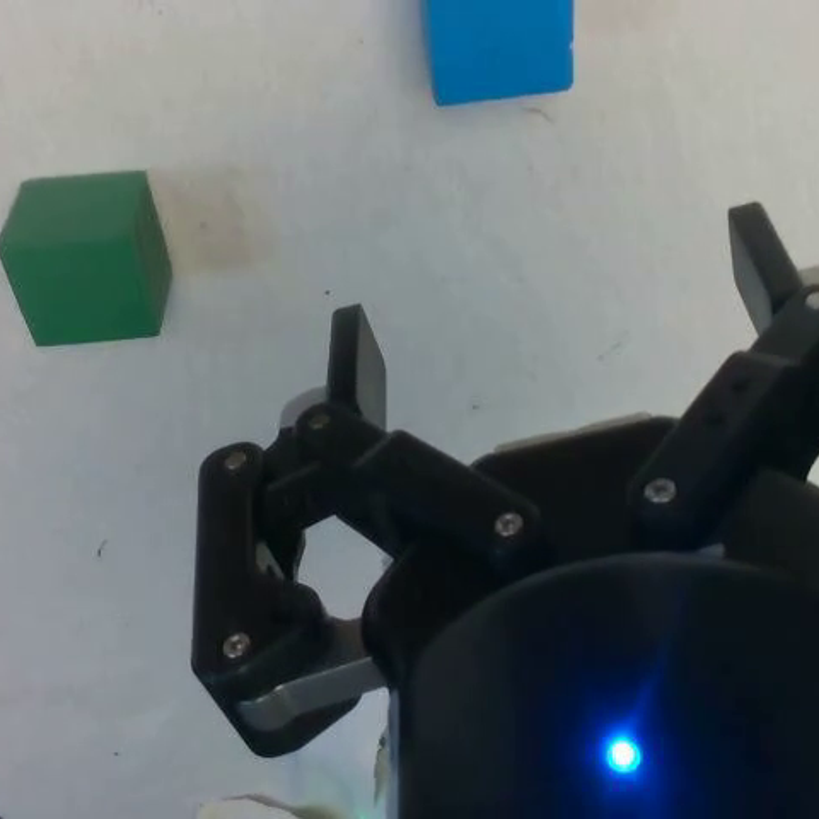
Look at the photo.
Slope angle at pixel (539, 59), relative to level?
4 degrees
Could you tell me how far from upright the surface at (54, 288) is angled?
89 degrees
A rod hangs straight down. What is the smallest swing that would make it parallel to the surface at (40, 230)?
1 degree
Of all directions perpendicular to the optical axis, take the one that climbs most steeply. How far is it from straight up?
48 degrees
